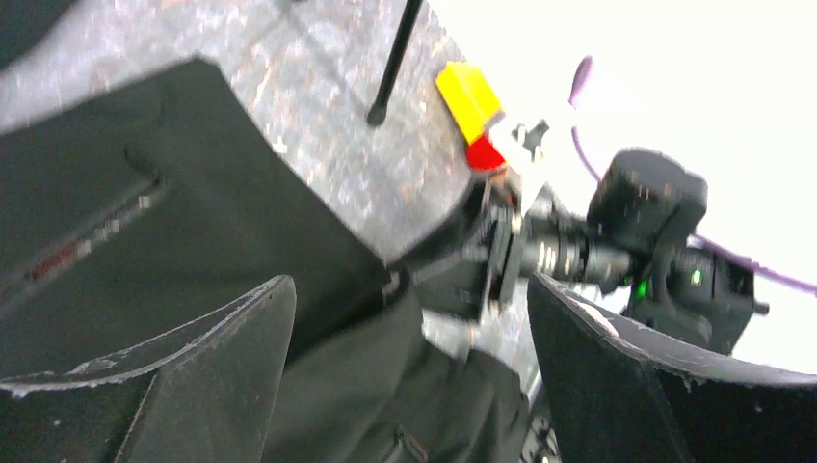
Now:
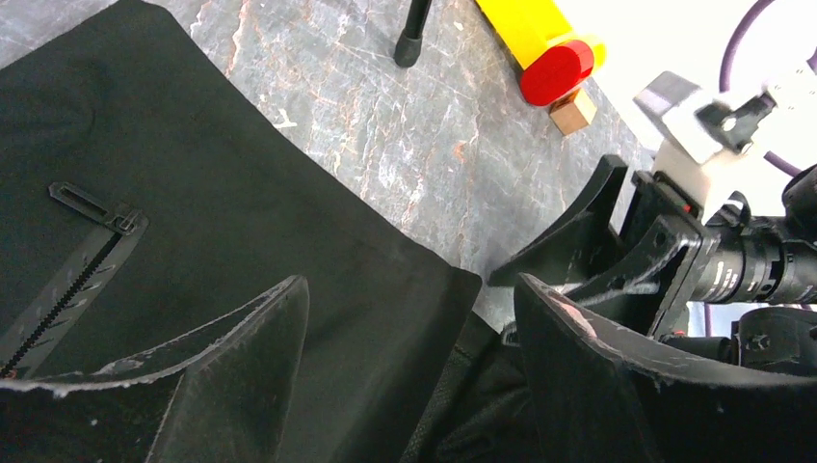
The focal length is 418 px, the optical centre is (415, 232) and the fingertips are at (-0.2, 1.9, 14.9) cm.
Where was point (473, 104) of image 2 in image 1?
[424, 161]
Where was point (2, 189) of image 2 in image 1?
[99, 141]
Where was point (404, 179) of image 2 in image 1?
[357, 199]
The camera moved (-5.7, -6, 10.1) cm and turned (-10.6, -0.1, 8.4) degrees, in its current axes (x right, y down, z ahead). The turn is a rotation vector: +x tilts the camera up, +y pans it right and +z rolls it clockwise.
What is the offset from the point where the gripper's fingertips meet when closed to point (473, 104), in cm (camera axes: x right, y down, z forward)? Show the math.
Match in image 1: (424, 161)
Lens distortion: small
Without the rotation = (424, 161) rotated by (10.6, 0.1, -8.4) degrees = (408, 78)
Shift in x = 408 - 473 = -65 px
Pixels from centre = 408 - 415 = -7 px
Depth = (focal length * move right - pixels from centre * move ahead) / shift = (418 * (-5.7) - (-7) * 10.1) / (-65) = (-2382.6 - (-70.7)) / (-65) = -2311.9 / (-65) = 35.6 cm
Right of the camera = (x - centre x) * depth / focal length = (473 - 415) * 35.6 / 418 = 4.9 cm
Down from the camera = (y - centre y) * depth / focal length = (104 - 232) * 35.6 / 418 = -10.9 cm
Offset = (right, down, depth) - fingertips = (4.9, -10.9, 35.6) - (-0.2, 1.9, 14.9) = (5.1, -12.8, 20.7) cm
Between the fingers? no
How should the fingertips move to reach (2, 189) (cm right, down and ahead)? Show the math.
Match in image 1: (99, 141)
Lens distortion: small
Without the rotation = (99, 141) rotated by (10.6, 0.1, -8.4) degrees = (68, 107)
Shift in y = 107 - 189 = -82 px
Pixels from centre = 107 - 232 = -125 px
Depth = (focal length * move down - pixels from centre * move ahead) / shift = (418 * (-6) - (-125) * 10.1) / (-82) = (-2508 - (-1262.5)) / (-82) = -1245.5 / (-82) = 15.2 cm
Right of the camera ≈ -15.2 cm
Down from the camera ≈ -1.6 cm
Offset = (right, down, depth) - fingertips = (-15.2, -1.6, 15.2) - (-0.2, 1.9, 14.9) = (-15.0, -3.5, 0.3) cm
Between the fingers? no
